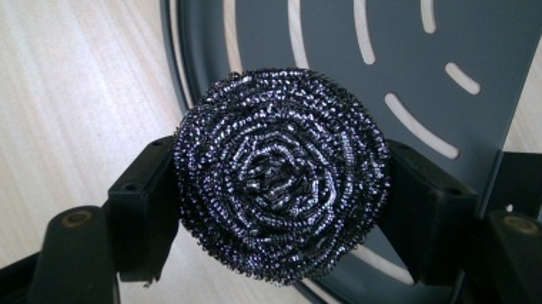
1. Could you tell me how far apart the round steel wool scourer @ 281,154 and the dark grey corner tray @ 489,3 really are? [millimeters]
Roughly 197 mm in a straight line.
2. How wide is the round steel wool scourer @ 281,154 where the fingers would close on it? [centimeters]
It's about 5.0 cm across.
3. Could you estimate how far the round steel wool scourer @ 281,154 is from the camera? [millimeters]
Roughly 70 mm from the viewpoint.
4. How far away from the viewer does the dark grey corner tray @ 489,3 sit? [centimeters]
It's roughly 18.4 cm from the lens.
